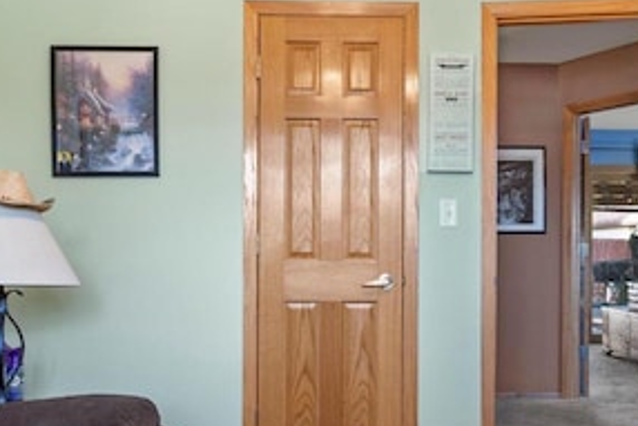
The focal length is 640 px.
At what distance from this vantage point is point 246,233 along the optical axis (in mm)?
2740

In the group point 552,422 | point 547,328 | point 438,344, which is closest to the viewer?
point 438,344

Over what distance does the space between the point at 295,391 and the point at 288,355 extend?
16 centimetres

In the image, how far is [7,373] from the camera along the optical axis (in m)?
2.25

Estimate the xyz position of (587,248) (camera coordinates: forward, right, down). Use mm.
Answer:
(4768, 2042, 278)

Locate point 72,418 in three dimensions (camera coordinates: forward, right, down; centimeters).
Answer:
(172, -65, 55)

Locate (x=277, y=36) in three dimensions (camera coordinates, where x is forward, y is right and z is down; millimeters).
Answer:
(2803, -167, -741)

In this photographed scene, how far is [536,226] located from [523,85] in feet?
3.41

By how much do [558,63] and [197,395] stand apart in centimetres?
352

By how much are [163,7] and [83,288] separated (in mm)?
1230

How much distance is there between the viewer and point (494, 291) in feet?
8.83

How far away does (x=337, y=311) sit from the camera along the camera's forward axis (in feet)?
8.97

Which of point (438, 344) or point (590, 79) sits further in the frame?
point (590, 79)

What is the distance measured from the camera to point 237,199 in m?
2.75

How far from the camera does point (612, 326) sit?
6.39 m

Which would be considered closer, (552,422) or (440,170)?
(440,170)

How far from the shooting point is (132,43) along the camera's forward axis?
2.79m

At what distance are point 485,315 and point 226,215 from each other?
118cm

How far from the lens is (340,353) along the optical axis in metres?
2.72

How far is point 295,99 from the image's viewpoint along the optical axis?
279 cm

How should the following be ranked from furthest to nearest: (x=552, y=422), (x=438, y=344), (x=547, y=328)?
(x=547, y=328) > (x=552, y=422) > (x=438, y=344)

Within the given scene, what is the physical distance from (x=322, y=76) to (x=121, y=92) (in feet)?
2.76

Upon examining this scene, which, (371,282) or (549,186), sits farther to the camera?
(549,186)
